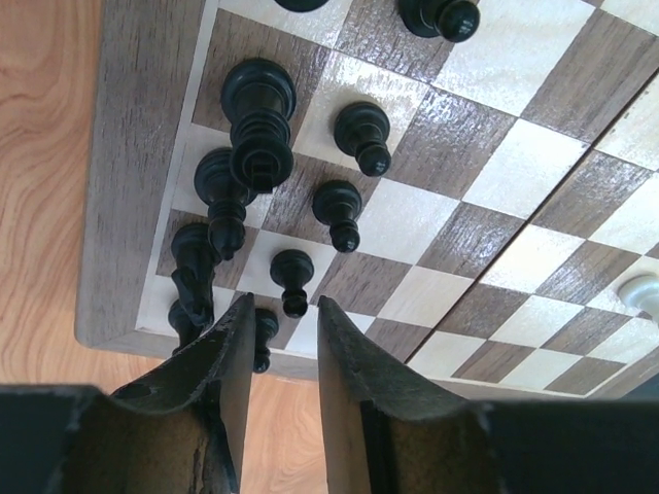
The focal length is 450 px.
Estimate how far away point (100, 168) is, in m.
0.131
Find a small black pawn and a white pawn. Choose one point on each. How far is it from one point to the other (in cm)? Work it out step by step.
Small black pawn: at (362, 126), depth ≈ 11.8 cm
White pawn: at (640, 292), depth ≈ 17.9 cm
Difference in the image plane ≈ 13.3 cm
Depth difference = 17.9 - 11.8 = 6.1 cm
Straight-line distance = √(difference in the image plane² + depth difference²) = √(13.3² + 6.1²) = 14.6 cm
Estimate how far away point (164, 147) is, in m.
0.128
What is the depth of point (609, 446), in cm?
3.3
